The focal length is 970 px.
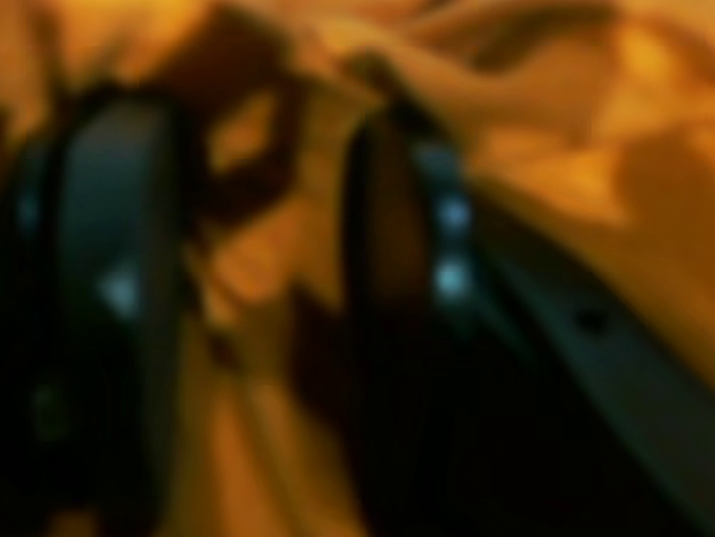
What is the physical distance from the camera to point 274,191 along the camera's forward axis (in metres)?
0.105

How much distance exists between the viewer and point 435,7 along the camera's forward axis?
104mm

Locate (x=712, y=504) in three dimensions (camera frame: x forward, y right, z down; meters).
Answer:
(0.066, 0.023, 0.015)

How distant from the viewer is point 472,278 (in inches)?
3.55

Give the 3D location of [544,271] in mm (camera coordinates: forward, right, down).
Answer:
(91, 17, 0)

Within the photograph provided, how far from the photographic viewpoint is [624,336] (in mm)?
83

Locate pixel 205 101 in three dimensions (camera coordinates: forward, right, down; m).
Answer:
(0.102, -0.016, -0.018)

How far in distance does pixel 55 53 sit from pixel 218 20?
0.058ft

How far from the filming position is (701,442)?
0.072 metres

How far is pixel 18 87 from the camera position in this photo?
0.098 m

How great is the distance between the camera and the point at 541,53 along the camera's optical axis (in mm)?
103

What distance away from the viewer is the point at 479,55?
10.2 centimetres

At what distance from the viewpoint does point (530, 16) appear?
4.02 inches
